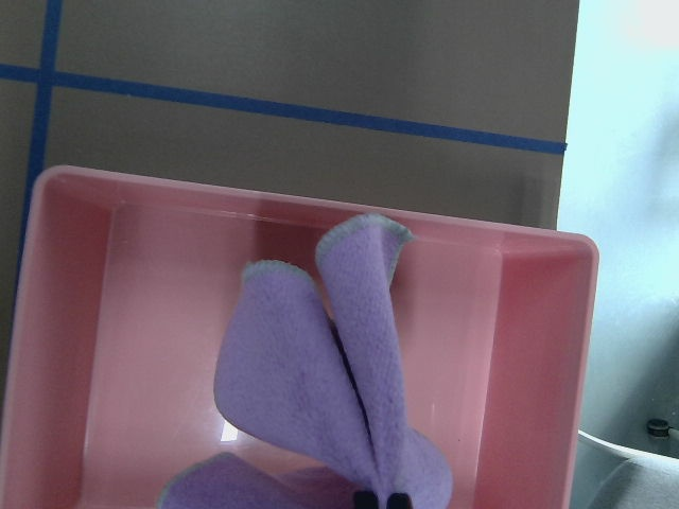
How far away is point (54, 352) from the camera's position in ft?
0.944

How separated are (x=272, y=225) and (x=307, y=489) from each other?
21.8 cm

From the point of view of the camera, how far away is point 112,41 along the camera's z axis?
0.352 metres

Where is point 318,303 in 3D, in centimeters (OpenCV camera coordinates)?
(-0.9, 2.1, 20.2)

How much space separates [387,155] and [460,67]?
3.68 inches

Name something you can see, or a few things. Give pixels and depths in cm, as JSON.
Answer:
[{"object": "pink bin", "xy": [509, 351], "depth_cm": 37.7}, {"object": "purple cloth", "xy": [330, 383], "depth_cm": 18.0}]

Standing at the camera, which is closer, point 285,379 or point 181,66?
point 285,379

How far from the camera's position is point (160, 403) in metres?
0.360

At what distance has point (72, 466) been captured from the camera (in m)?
0.336

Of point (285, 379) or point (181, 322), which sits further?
point (181, 322)

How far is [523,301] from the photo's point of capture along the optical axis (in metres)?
0.369

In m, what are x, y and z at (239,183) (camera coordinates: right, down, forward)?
(-0.076, -0.052, 0.368)

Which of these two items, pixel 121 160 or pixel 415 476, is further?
pixel 121 160

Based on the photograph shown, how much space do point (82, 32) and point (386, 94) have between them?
226 millimetres

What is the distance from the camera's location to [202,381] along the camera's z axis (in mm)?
364

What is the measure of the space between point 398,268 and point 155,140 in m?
0.205

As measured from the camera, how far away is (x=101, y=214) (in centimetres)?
33.4

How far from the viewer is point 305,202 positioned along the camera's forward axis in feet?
0.900
